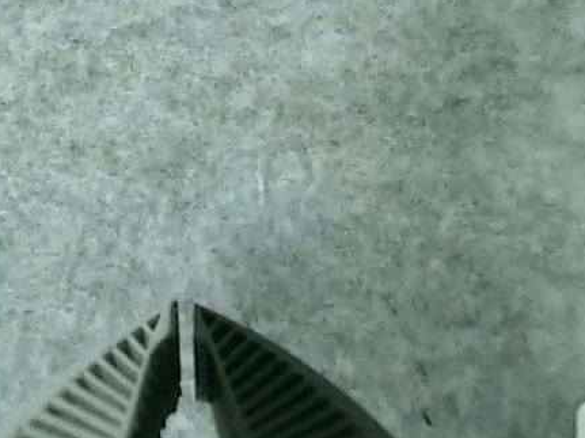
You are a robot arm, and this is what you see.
| point (344, 357) camera depth | 0.169 m. |
| point (402, 387) camera distance | 0.171 m. |
| viewer distance to point (471, 354) | 0.172 m. |
| point (3, 324) range from camera | 0.163 m. |
| point (538, 391) camera range | 0.173 m. |
| point (432, 25) distance from lens | 0.175 m. |
| lens-to-point (310, 6) distance | 0.173 m. |
